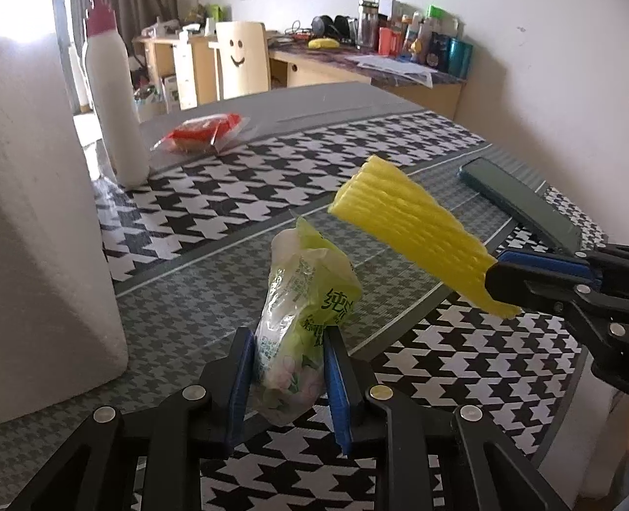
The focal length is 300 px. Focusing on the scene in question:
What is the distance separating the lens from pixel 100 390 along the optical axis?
0.116 meters

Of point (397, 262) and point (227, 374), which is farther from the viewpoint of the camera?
point (397, 262)

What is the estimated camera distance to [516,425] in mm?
123

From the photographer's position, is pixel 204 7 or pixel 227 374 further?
pixel 204 7

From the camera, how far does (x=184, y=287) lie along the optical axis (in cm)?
16.8

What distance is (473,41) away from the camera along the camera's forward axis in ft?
2.522

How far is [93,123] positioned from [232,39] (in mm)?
2249

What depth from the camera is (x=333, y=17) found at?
1.147 meters

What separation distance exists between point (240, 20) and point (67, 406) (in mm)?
2382

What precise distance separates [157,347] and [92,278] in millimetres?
51

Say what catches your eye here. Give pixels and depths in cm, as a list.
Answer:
- houndstooth-covered bench (235, 201): 22.8 cm

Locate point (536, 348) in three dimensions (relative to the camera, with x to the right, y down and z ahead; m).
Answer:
(0.153, 0.062, 0.158)

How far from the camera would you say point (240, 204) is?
22.7cm

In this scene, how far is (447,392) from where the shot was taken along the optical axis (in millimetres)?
138

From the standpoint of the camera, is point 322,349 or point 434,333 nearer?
point 322,349

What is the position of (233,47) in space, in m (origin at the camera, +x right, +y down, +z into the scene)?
(-0.278, -0.766, 0.890)

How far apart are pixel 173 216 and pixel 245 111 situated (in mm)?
226

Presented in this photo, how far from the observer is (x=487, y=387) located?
0.140m
